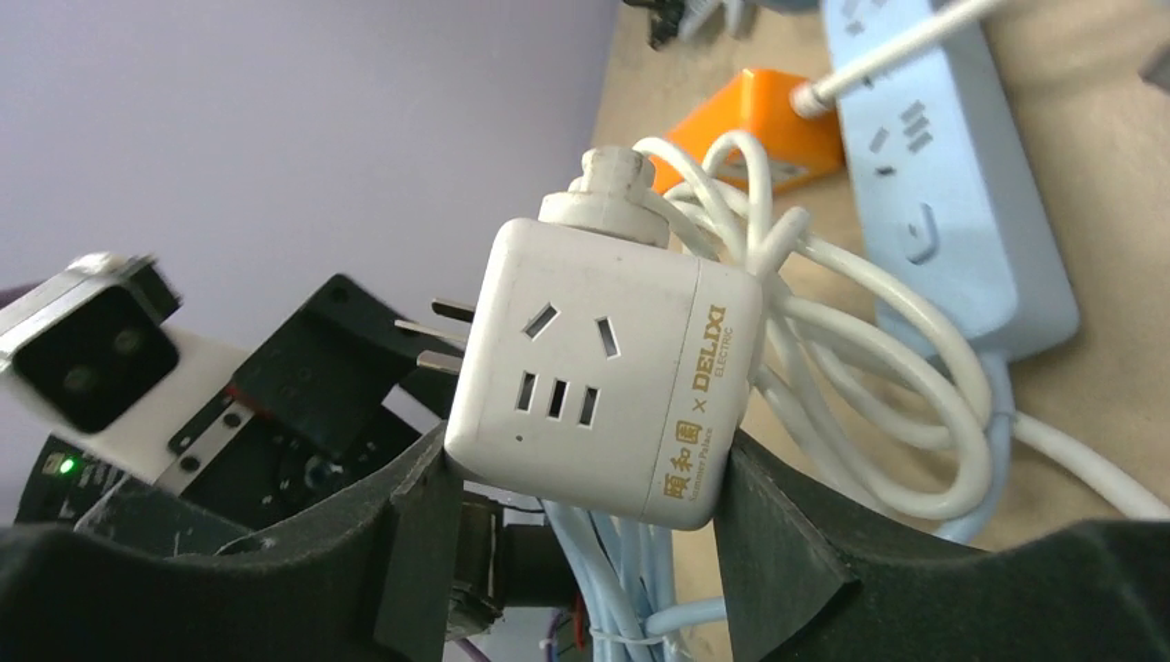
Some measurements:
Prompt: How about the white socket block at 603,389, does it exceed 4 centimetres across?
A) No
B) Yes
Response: B)

